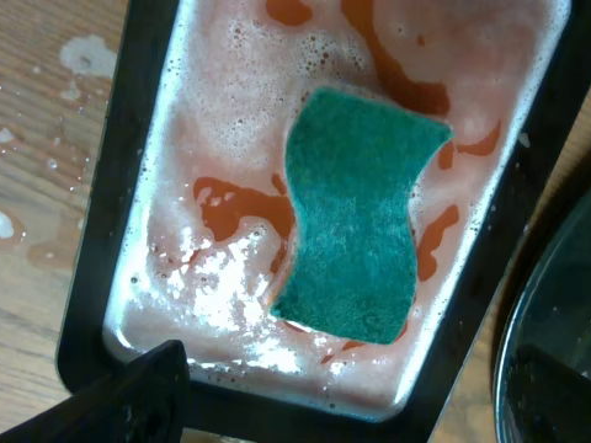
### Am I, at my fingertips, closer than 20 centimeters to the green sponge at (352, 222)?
Yes

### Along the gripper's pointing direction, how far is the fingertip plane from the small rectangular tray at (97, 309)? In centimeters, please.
About 9.1 centimeters

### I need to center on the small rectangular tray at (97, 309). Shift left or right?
Left

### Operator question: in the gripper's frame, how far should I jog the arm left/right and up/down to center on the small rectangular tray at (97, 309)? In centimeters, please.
Left by 12.7 centimeters, down by 5.7 centimeters

